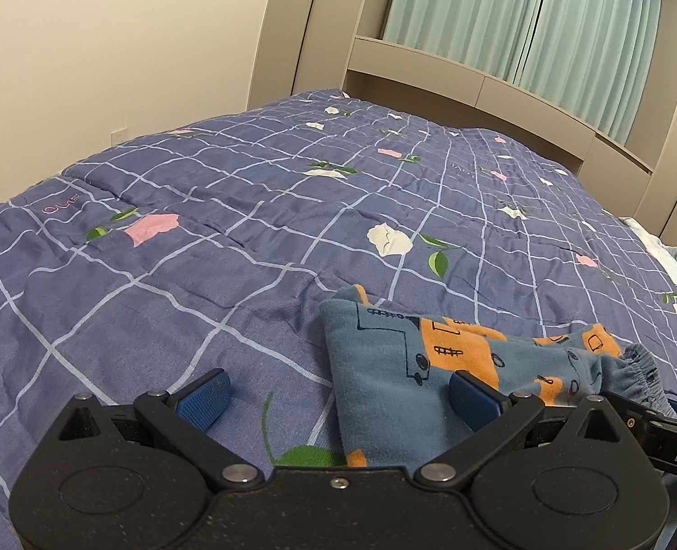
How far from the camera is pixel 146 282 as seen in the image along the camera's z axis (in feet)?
0.584

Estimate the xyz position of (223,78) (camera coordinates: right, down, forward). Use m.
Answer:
(-0.591, -1.026, 1.472)

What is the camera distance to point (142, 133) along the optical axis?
1139 millimetres

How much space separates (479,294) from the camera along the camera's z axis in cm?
25.7

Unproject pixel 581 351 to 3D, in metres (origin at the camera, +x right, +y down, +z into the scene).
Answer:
(0.151, 0.045, 0.166)

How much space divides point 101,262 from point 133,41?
1.251m

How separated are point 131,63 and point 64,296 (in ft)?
4.160

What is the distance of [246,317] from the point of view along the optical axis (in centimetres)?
17.7

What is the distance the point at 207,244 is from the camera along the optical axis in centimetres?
22.5

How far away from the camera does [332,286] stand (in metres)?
0.219

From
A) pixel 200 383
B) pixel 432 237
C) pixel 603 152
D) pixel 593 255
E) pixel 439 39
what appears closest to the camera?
pixel 200 383

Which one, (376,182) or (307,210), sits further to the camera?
(376,182)

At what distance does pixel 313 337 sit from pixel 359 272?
75 millimetres

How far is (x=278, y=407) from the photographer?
0.139 m

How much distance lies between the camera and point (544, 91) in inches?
63.47

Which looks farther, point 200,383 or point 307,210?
point 307,210

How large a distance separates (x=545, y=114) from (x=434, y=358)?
180.2cm

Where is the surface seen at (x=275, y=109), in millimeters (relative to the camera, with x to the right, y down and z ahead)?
(-149, -392, 721)

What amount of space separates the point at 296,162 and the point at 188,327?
11.75 inches

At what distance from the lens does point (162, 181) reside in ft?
0.951

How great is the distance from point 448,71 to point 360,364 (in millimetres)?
1759

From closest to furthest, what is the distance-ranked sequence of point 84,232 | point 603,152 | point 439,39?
point 84,232
point 603,152
point 439,39

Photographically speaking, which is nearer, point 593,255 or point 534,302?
point 534,302
